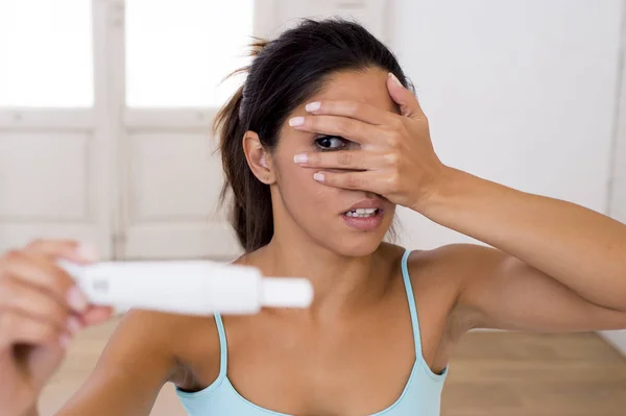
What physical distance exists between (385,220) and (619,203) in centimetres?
239

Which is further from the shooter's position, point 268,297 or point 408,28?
point 408,28

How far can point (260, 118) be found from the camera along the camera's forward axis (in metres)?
1.12

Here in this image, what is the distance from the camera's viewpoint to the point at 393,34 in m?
3.32

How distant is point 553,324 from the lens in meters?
1.04

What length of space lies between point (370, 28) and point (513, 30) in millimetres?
613

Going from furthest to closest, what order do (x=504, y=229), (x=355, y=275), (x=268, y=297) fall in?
(x=355, y=275) > (x=504, y=229) > (x=268, y=297)

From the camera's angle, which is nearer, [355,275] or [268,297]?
[268,297]

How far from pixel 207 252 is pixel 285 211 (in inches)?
100

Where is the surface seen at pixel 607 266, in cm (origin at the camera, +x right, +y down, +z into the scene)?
(37, 7, 94)

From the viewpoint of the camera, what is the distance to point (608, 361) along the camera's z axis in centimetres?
289

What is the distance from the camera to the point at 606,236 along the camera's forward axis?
0.96m

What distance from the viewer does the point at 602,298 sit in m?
0.96

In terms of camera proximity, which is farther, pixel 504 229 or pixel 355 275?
pixel 355 275

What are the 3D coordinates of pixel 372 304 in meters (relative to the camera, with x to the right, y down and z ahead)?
(0.09, 0.15, 1.15)

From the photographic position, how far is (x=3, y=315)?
54cm

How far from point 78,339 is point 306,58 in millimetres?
2241

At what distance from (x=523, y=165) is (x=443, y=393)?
3.72 feet

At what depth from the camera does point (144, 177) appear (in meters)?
3.59

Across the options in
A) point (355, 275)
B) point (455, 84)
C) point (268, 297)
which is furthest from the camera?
point (455, 84)

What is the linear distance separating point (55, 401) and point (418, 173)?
188 cm

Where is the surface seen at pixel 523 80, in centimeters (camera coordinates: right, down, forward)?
(89, -54, 315)

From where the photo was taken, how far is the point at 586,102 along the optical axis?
3.15 m
